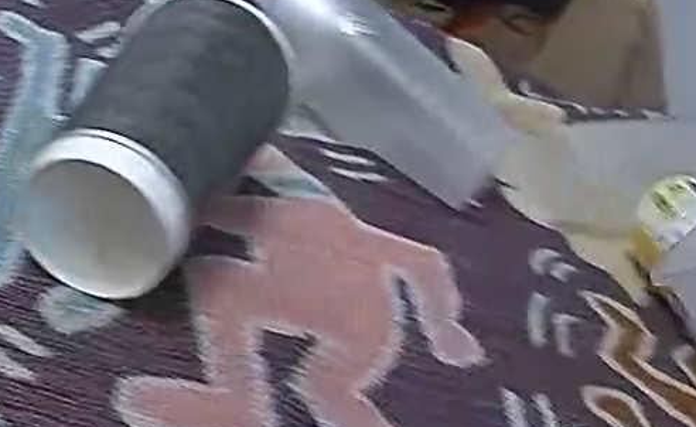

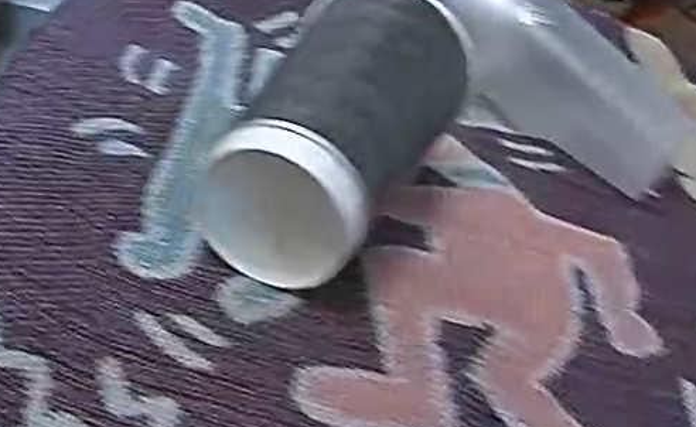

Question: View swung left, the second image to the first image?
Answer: no

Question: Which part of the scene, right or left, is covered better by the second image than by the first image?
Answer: left

